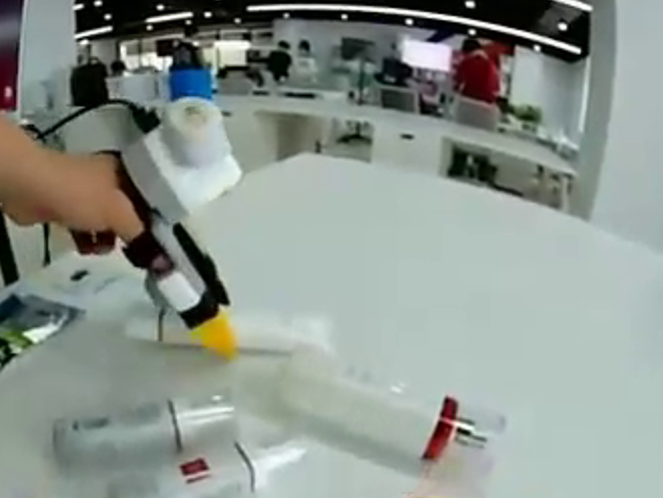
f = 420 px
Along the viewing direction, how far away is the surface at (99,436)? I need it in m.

Maybe 0.210 metres.

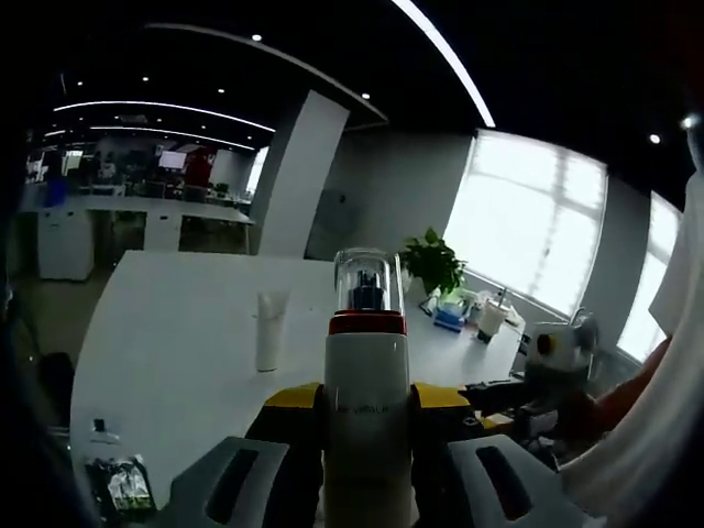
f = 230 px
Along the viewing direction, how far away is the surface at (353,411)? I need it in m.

Maybe 0.085 metres.

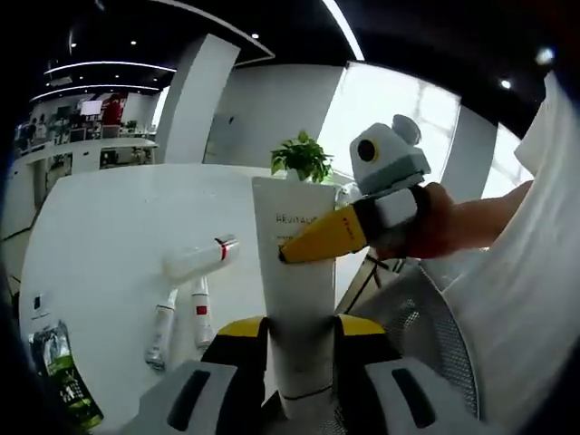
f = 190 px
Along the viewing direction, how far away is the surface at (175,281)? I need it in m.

Maybe 0.257 metres.

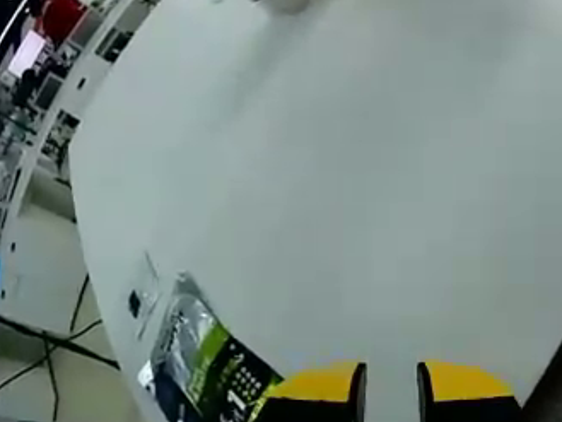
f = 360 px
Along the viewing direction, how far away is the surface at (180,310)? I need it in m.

Maybe 0.271 metres.

